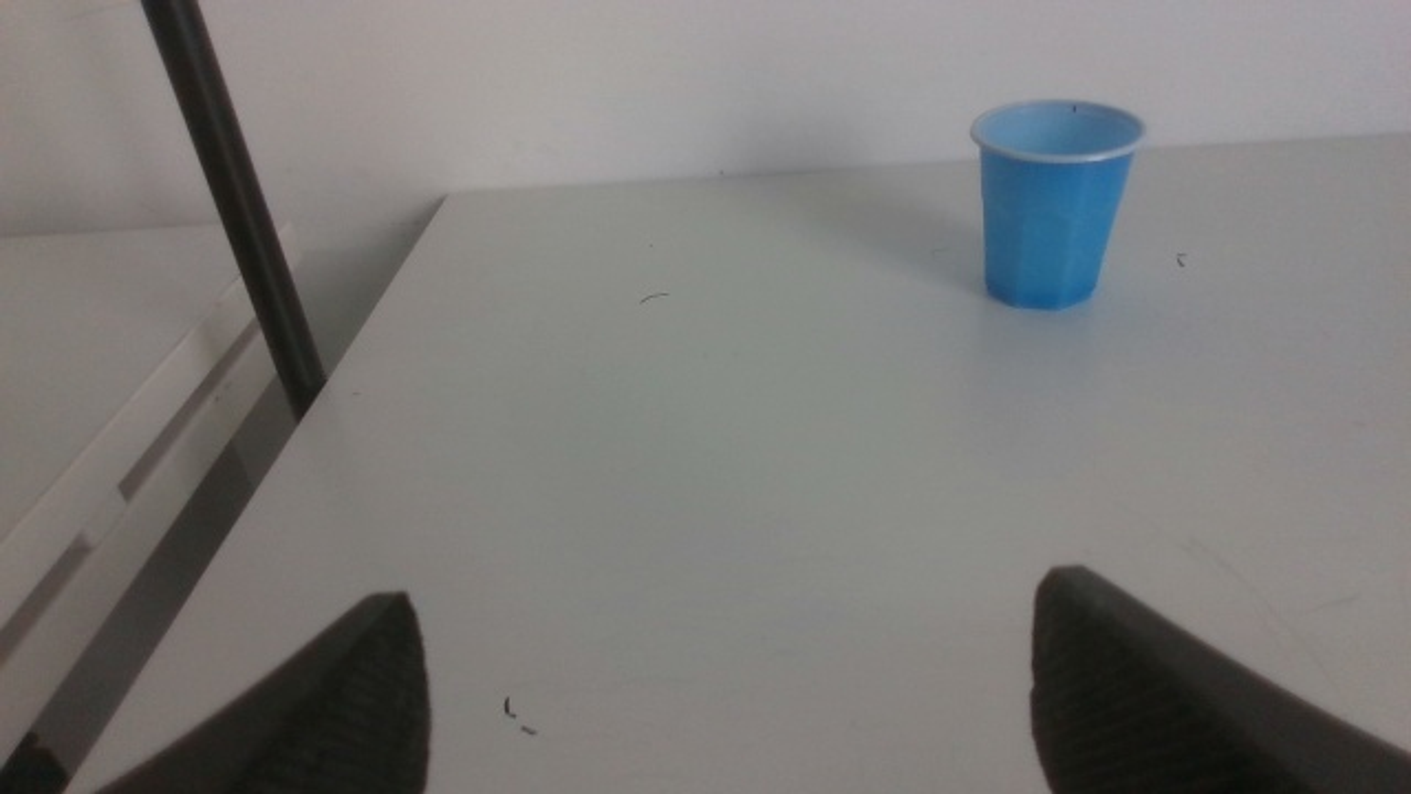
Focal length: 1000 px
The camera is 22.4cm above the table.
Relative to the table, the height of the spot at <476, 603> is 0.0cm.
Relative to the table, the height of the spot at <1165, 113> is 2.3cm.
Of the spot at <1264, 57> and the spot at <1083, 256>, the spot at <1264, 57> is higher.
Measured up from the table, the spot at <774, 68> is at 6.5cm.
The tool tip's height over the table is 13.5cm.
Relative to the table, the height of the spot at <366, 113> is 5.4cm.
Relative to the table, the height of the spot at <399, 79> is 7.2cm.
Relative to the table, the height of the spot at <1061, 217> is 4.8cm.
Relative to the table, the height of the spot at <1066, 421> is 0.0cm.
